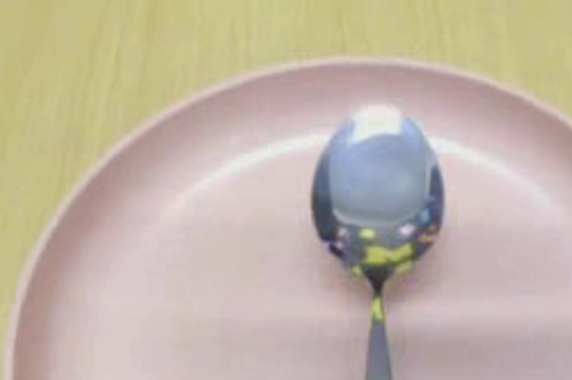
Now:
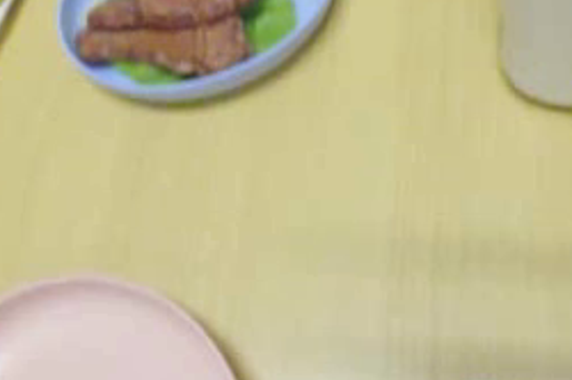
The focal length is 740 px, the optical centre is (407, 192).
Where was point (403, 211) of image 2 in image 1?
out of view
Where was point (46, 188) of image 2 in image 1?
out of view
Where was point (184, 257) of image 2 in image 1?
[446, 50]
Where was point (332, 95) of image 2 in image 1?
out of view
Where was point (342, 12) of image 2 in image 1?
out of view
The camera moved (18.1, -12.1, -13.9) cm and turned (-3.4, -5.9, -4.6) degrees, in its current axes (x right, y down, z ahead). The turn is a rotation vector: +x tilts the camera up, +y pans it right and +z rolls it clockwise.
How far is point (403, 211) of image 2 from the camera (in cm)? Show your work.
Match in image 1: out of view, so can't triangulate
Depth ≈ 43.1 cm
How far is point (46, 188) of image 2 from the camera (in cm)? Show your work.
Match in image 1: out of view, so can't triangulate
Depth ≈ 44.1 cm
